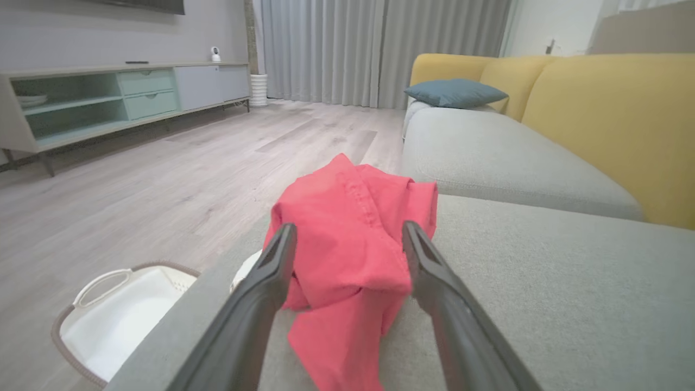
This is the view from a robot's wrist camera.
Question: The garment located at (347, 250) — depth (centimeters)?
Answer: About 18.4 centimeters.

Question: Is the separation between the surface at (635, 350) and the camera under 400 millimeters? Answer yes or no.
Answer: Yes.

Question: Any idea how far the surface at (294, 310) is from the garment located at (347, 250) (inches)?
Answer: I get 4.2 inches.

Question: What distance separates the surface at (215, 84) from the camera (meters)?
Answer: Approximately 2.335 meters.

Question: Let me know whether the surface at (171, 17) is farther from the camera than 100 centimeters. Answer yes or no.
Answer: Yes.

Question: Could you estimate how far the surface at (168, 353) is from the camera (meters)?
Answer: Around 0.224 meters.

